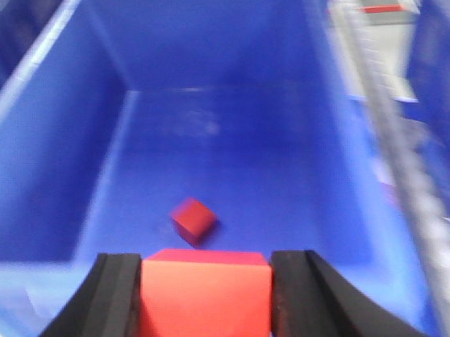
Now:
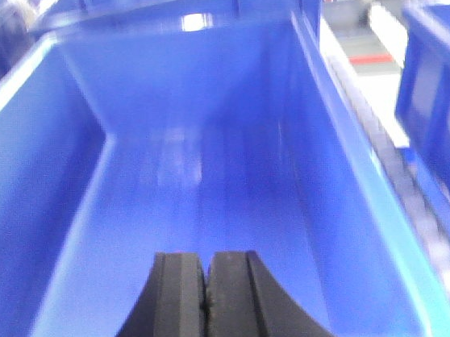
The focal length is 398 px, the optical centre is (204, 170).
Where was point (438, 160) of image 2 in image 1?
[439, 118]
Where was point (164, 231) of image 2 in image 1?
[184, 178]
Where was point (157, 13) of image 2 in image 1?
out of view
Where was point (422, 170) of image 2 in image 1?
[424, 128]
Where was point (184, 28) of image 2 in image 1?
out of view
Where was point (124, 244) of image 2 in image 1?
[149, 188]
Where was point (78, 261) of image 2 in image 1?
[109, 202]
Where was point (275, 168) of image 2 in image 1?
[286, 123]
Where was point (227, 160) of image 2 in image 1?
[242, 114]
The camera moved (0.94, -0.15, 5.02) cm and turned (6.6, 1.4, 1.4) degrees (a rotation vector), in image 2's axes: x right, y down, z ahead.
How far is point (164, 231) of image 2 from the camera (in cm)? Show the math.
Match in image 1: (184, 178)
Lens distortion: small
Without the rotation = (184, 178) rotated by (-6.6, -1.4, -1.4) degrees = (175, 225)
Disparity in x = 175 - 164 = 11 px
Pixels from centre = 175 - 204 = -29 px
Depth = (focal length * move right - pixels from centre * move ahead) / disparity = (398 * 0.94 - (-29) * 5.02) / 11 = (374.12 - (-145.58)) / 11 = 519.7 / 11 = 47.2 cm
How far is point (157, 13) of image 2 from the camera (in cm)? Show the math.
Match in image 1: out of view, so can't triangulate
Estimated depth: about 62.5 cm
